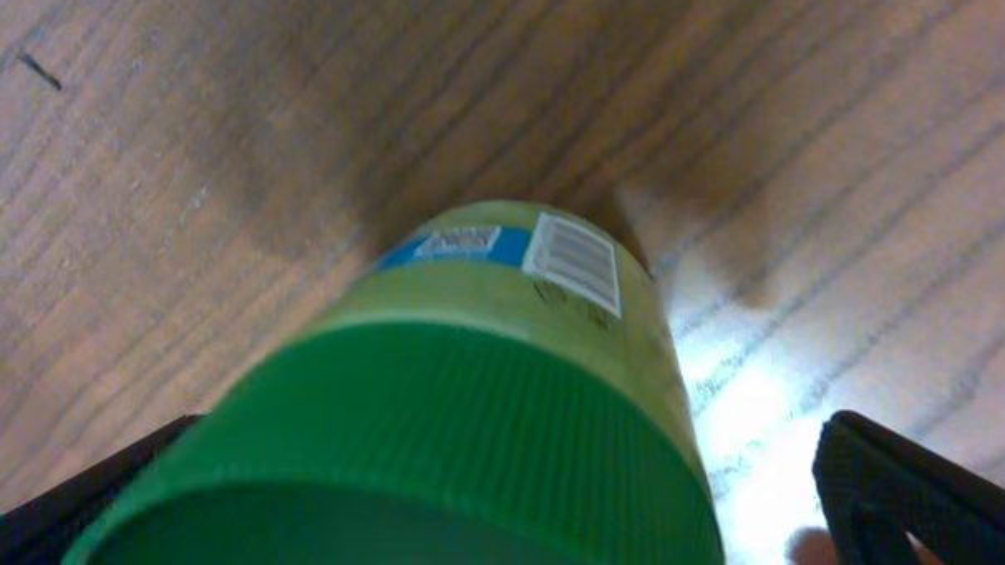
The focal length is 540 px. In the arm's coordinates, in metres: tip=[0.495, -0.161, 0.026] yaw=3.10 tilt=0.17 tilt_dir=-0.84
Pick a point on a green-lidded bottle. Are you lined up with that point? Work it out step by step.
Green-lidded bottle: pixel (458, 429)
Where the gripper would land: (543, 367)
Gap right in the picture ≈ -0.001 m
Gap up in the picture ≈ 0.034 m (measured parallel to the ground, though from here the point appears below the landing spot)
Picture right, in the arm's axes = (cos(yaw), sin(yaw)) = (cos(3.10), sin(3.10)) = (-0.999, 0.042)
Picture up, in the arm's axes = (-sin(yaw), cos(yaw)) = (-0.042, -0.999)
Move = gap right × picture right + gap up × picture up = -0.001 × (-0.999, 0.042) + 0.034 × (-0.042, -0.999) = (0.000, -0.034) m
Target = tip + move = (0.495, -0.161) + (0.000, -0.034) = (0.495, -0.195) m
Distance to move = √(0.000² + (-0.034)²) = 0.034 m
Lined up (within 0.02 m)? 0.034 ≥ 0.02, so no
